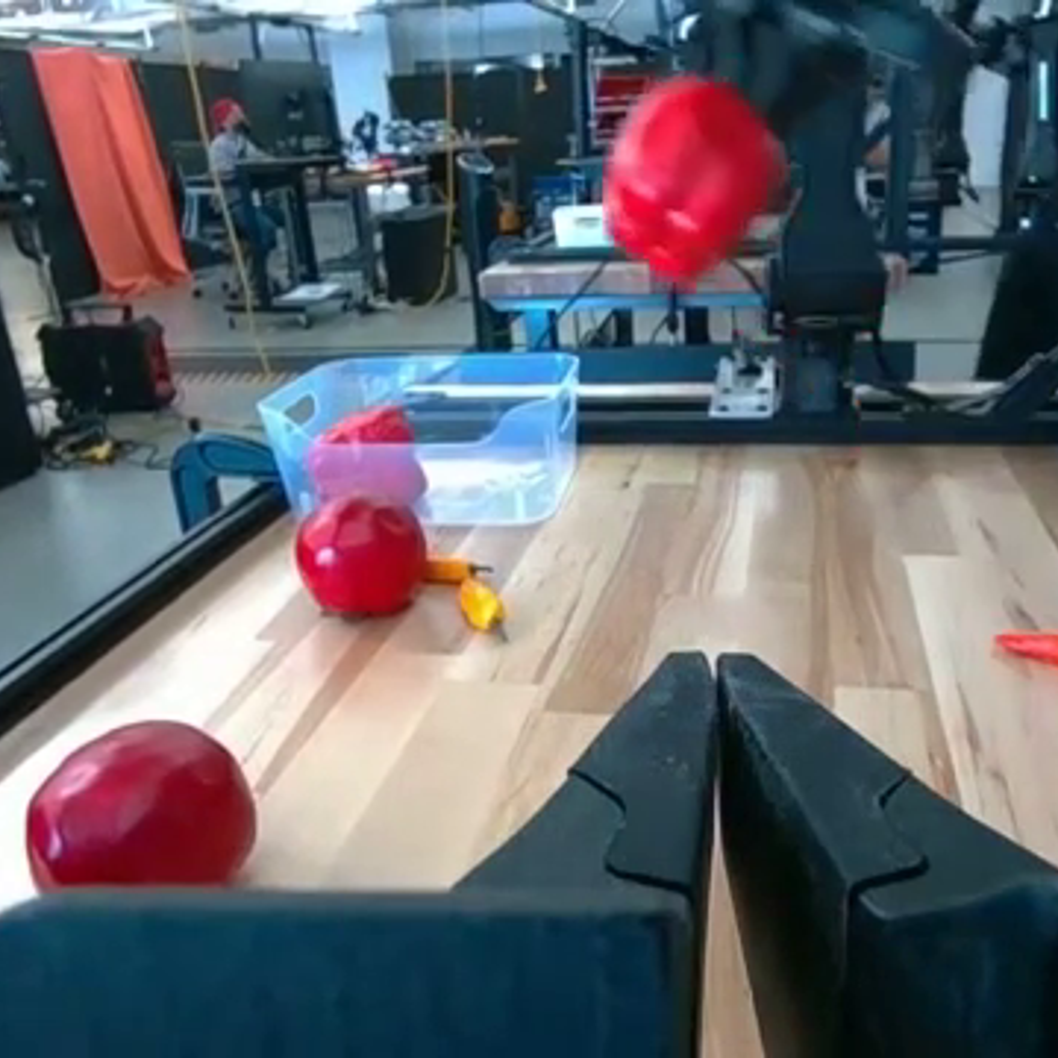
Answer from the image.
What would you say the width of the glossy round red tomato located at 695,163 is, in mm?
74 mm.

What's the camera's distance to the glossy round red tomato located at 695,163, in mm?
432 mm.

